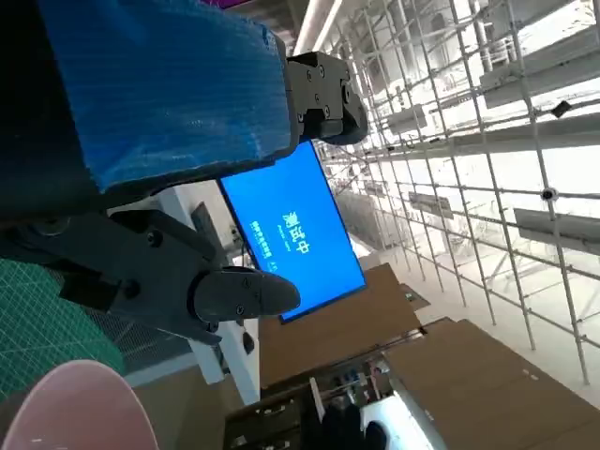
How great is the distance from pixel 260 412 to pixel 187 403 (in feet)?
2.738

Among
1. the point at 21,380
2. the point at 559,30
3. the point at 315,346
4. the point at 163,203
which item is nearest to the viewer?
the point at 21,380

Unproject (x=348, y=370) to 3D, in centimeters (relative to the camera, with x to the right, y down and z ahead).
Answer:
(45.8, 132.8, 339.6)

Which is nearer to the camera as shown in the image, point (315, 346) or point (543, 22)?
point (543, 22)

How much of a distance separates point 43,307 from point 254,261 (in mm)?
894

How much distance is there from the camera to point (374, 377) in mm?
3347

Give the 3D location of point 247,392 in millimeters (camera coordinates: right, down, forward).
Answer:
(-160, 510, 1131)

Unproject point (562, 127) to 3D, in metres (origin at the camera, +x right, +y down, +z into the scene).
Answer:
(1.721, -0.656, 2.378)

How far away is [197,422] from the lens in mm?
2473

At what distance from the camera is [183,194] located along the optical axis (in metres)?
1.078

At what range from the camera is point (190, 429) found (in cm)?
233.9

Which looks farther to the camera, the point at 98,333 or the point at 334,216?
the point at 334,216

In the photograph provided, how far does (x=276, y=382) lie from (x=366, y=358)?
2.838 ft

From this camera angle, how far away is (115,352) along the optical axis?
0.524 m

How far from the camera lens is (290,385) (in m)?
3.389

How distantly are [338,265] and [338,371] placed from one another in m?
2.415

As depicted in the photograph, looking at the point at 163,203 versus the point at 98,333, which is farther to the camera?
the point at 163,203

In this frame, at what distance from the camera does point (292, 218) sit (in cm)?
128.0

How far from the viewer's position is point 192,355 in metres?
1.415

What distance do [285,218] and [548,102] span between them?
236.3 cm

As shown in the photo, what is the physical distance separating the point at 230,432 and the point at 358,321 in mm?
1507

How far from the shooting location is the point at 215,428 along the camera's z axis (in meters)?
2.741

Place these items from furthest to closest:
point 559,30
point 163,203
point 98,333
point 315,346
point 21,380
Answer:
point 315,346
point 559,30
point 163,203
point 98,333
point 21,380
